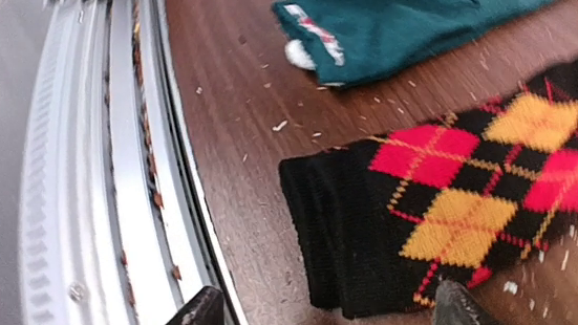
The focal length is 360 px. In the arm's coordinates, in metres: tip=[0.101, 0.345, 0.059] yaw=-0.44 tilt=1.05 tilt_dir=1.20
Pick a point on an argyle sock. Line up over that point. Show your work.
Argyle sock: at (461, 195)
Going straight down, the gripper lands at: (342, 316)
Gap right in the picture ≈ 0.053 m
Gap up in the picture ≈ 0.046 m
Picture right, in the arm's axes = (cos(yaw), sin(yaw)) = (cos(-0.44), sin(-0.44)) = (0.905, -0.426)
Picture up, in the arm's axes = (-sin(yaw), cos(yaw)) = (0.426, 0.905)
Move = gap right · picture right + gap up · picture up = 0.053 · (0.905, -0.426) + 0.046 · (0.426, 0.905) = (0.068, 0.019) m
Target = tip + move = (0.101, 0.345) + (0.068, 0.019) = (0.169, 0.364) m
Distance to move = √(0.068² + 0.019²) = 0.071 m
Lined up before the move (within 0.02 m)? 0.071 ≥ 0.02, so no
